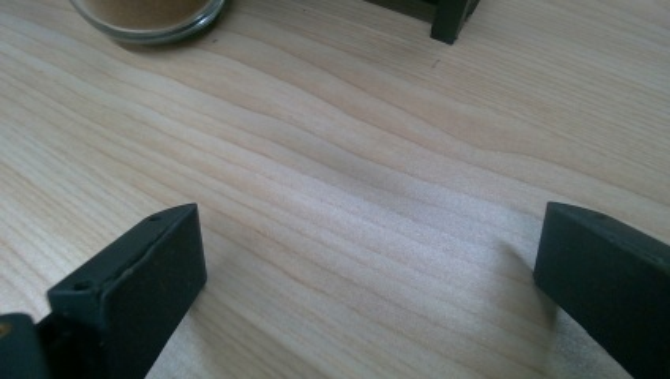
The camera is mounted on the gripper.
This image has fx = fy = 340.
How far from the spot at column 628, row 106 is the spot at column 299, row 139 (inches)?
3.9 in
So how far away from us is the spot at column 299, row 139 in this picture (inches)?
3.9 in
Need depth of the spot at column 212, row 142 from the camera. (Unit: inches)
3.9 in
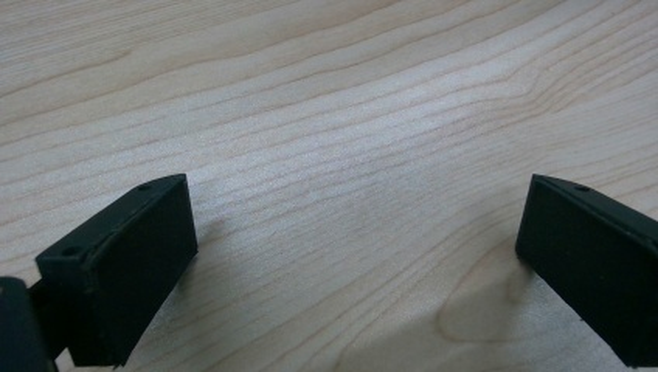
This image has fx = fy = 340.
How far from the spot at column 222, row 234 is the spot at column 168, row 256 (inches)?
1.2 in
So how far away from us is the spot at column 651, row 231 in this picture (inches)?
2.5 in
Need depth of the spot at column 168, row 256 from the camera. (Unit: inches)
3.0 in
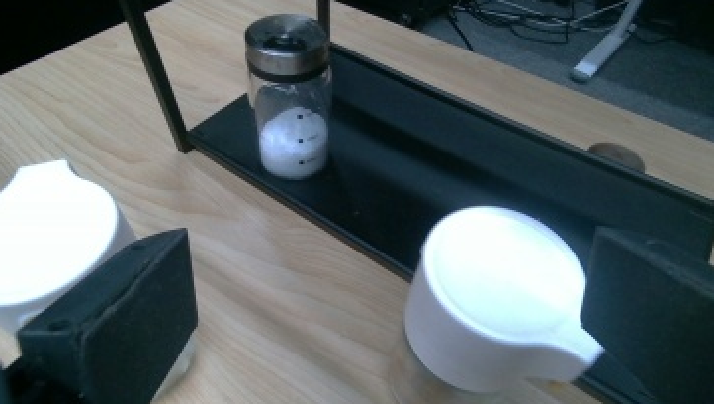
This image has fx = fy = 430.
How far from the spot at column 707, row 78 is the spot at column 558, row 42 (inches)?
21.8 in
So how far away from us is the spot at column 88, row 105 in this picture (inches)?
14.4 in
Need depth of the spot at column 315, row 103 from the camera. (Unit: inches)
10.6 in
